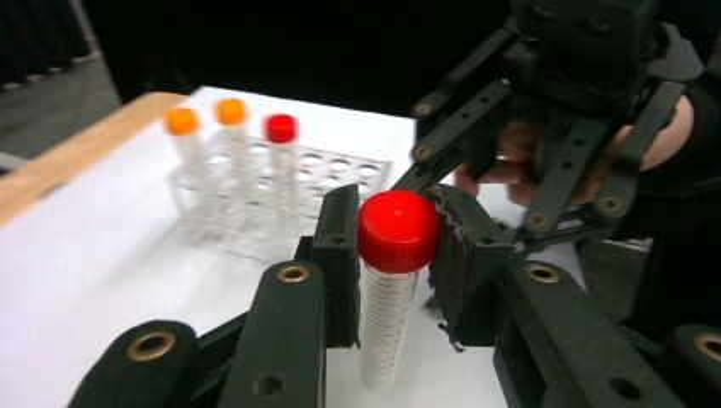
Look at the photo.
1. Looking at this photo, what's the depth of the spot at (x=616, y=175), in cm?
Its depth is about 12.7 centimetres.
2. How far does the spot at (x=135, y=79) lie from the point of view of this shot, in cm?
131.6 centimetres or so.
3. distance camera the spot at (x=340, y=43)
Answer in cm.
Roughly 95.9 centimetres.
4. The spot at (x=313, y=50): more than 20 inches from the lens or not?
yes
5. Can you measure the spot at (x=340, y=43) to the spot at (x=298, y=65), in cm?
Straight line: 17.0 centimetres.
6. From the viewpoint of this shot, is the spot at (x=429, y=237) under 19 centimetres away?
yes
